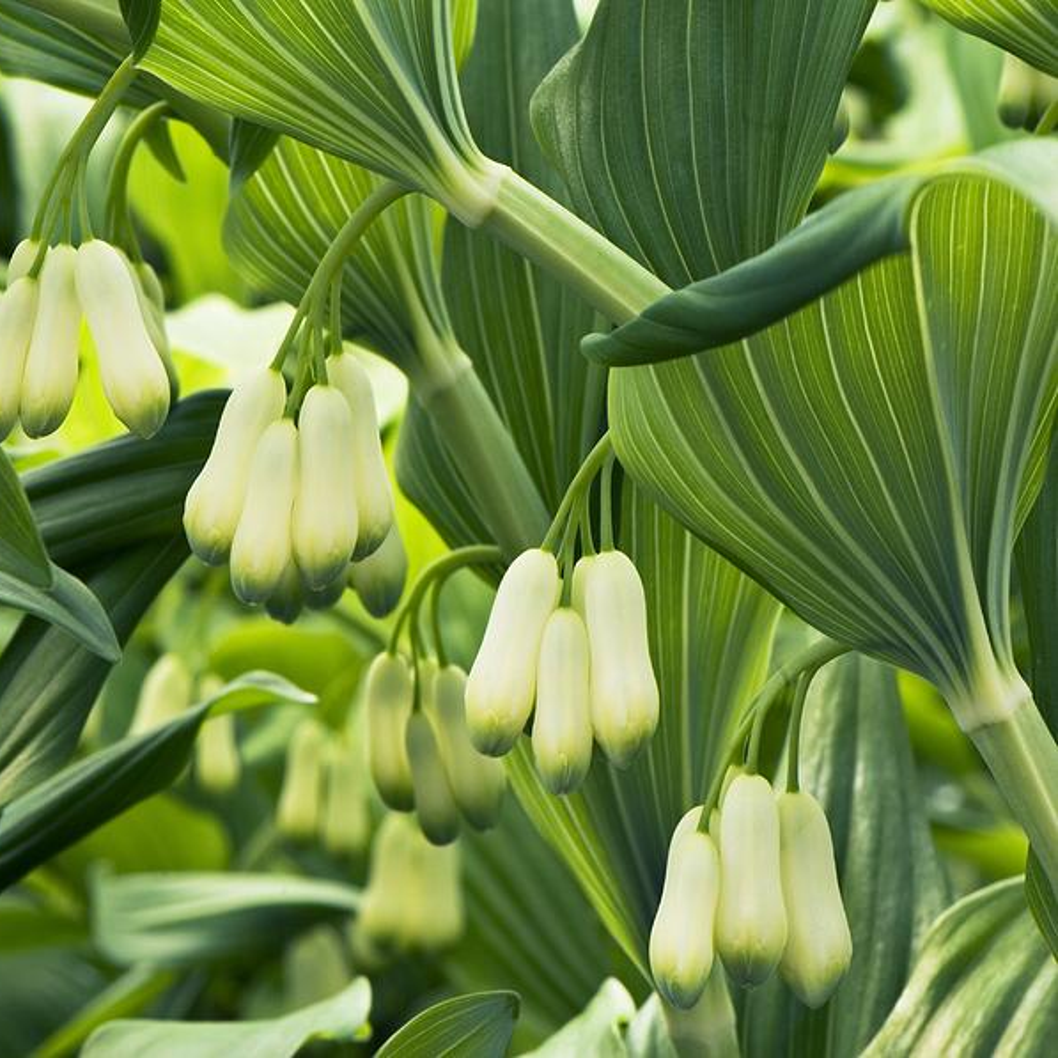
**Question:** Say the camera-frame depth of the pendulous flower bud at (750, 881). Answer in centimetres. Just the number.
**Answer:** 28.6

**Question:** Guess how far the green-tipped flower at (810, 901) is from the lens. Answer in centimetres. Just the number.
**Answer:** 29.0

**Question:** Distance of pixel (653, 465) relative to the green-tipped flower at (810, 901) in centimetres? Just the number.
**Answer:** 4.4

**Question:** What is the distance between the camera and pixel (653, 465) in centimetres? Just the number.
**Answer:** 28.5

